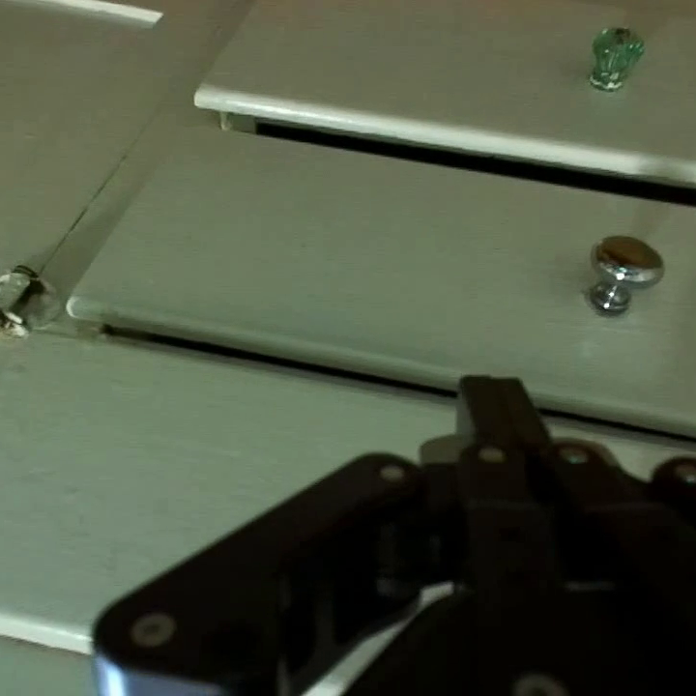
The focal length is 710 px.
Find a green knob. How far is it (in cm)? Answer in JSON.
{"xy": [615, 58], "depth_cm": 40.2}
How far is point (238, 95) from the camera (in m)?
0.382
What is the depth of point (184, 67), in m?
0.445
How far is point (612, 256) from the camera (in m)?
0.296
